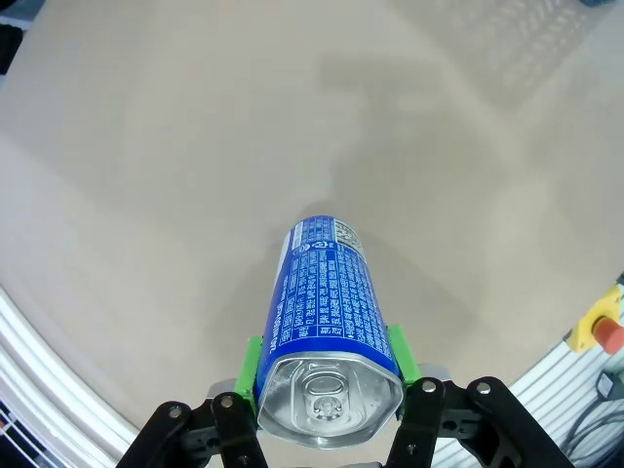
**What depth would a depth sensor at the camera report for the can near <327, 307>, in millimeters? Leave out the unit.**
130

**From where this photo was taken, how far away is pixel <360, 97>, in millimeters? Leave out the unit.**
226

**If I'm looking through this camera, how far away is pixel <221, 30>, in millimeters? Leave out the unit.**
217

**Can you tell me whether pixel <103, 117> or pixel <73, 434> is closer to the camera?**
pixel <103, 117>

